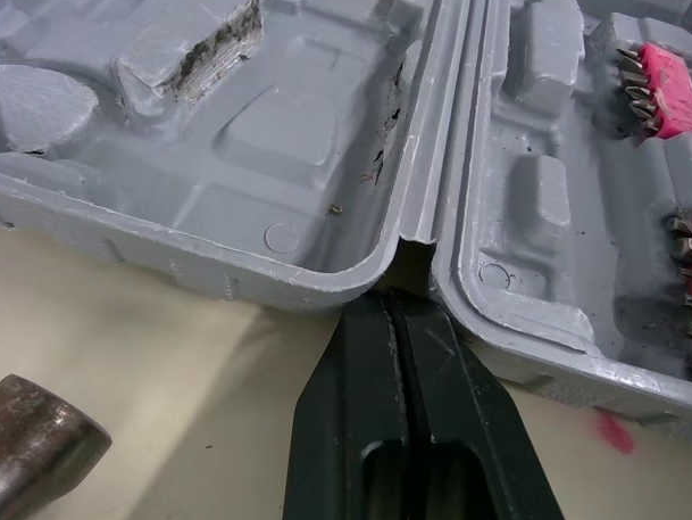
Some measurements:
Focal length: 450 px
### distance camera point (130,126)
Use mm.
Approx. 108 mm.

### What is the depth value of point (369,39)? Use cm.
Approx. 14.6 cm.

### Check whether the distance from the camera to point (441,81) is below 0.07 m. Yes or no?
No.

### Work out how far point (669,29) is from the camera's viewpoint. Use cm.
Approx. 17.0 cm.

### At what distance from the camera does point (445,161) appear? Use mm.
Approx. 94 mm.

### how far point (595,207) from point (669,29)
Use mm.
Approx. 100 mm.

